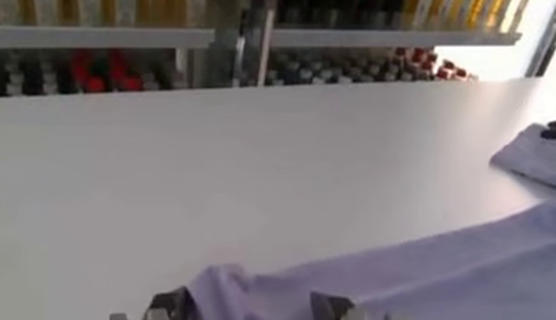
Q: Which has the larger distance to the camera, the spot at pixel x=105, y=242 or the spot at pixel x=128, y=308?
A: The spot at pixel x=105, y=242 is further away.
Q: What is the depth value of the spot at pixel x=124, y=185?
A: Maybe 29.8cm.
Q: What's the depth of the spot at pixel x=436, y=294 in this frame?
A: Approximately 26.0cm.
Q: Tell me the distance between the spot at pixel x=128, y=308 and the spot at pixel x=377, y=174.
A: Around 23.4cm, point to point.
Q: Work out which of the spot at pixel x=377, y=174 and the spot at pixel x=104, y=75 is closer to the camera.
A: Going with the spot at pixel x=377, y=174.
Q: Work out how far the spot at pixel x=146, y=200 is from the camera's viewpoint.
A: 28.9cm from the camera.
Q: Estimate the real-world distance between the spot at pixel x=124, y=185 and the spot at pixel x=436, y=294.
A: My estimate is 20.4cm.
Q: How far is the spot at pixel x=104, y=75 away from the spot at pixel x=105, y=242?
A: About 82.6cm apart.
